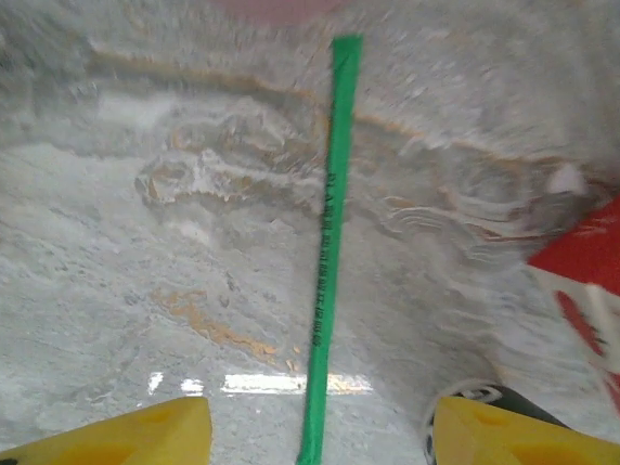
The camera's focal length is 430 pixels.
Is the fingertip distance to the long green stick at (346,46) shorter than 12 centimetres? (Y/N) N
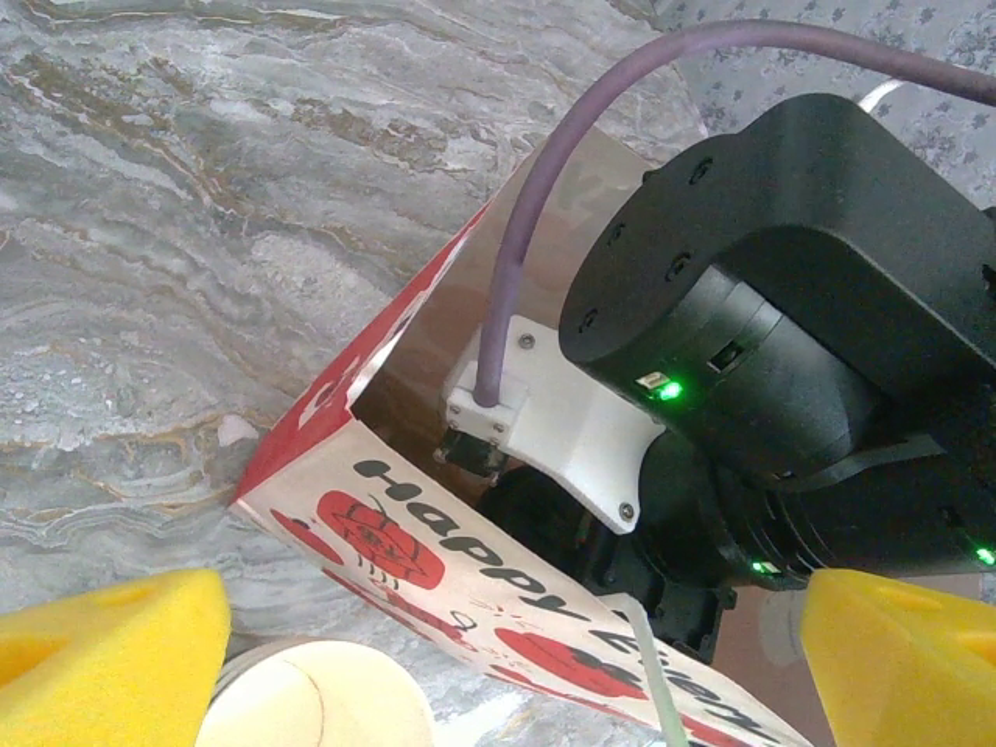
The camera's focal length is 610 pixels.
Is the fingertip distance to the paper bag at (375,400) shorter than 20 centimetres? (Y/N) N
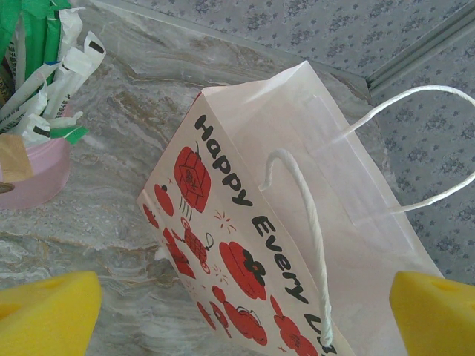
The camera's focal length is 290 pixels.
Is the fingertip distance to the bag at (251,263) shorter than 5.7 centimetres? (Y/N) N
